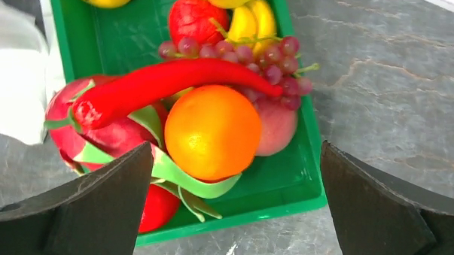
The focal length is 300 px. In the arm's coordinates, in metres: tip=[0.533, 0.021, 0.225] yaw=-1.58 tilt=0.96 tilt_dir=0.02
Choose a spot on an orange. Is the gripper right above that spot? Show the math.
Orange: at (213, 125)
Going straight down, the gripper lands at: (241, 147)
Gap right in the picture ≈ -0.019 m
Gap up in the picture ≈ 0.016 m
Picture right, in the arm's axes = (cos(yaw), sin(yaw)) = (cos(-1.58), sin(-1.58)) = (-0.009, -1.000)
Picture up, in the arm's axes = (-sin(yaw), cos(yaw)) = (1.000, -0.009)
Move = gap right × picture right + gap up × picture up = -0.019 × (-0.009, -1.000) + 0.016 × (1.000, -0.009) = (0.016, 0.019) m
Goal = tip + move = (0.533, 0.021) + (0.016, 0.019) = (0.549, 0.040) m
Length of the move = √(0.016² + 0.019²) = 0.025 m
Lined up (within 0.02 m)? 0.025 ≥ 0.02, so no
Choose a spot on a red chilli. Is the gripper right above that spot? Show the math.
Red chilli: at (108, 102)
Going straight down, the gripper lands at: (241, 147)
Gap right in the picture ≈ -0.092 m
Gap up in the picture ≈ 0.032 m
Picture right, in the arm's axes = (cos(yaw), sin(yaw)) = (cos(-1.58), sin(-1.58)) = (-0.009, -1.000)
Picture up, in the arm's axes = (-sin(yaw), cos(yaw)) = (1.000, -0.009)
Move = gap right × picture right + gap up × picture up = -0.092 × (-0.009, -1.000) + 0.032 × (1.000, -0.009) = (0.033, 0.092) m
Goal = tip + move = (0.533, 0.021) + (0.033, 0.092) = (0.566, 0.113) m
Length of the move = √(0.033² + 0.092²) = 0.098 m
Lined up (within 0.02 m)? 0.098 ≥ 0.02, so no
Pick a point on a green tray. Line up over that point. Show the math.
Green tray: at (117, 40)
Going straight down, the gripper lands at: (241, 147)
Gap right in the picture ≈ -0.161 m
Gap up in the picture ≈ 0.131 m
Picture right, in the arm's axes = (cos(yaw), sin(yaw)) = (cos(-1.58), sin(-1.58)) = (-0.009, -1.000)
Picture up, in the arm's axes = (-sin(yaw), cos(yaw)) = (1.000, -0.009)
Move = gap right × picture right + gap up × picture up = -0.161 × (-0.009, -1.000) + 0.131 × (1.000, -0.009) = (0.132, 0.160) m
Goal = tip + move = (0.533, 0.021) + (0.132, 0.160) = (0.665, 0.181) m
Length of the move = √(0.132² + 0.160²) = 0.207 m
Lined up already (within 0.02 m)? 0.207 ≥ 0.02, so no
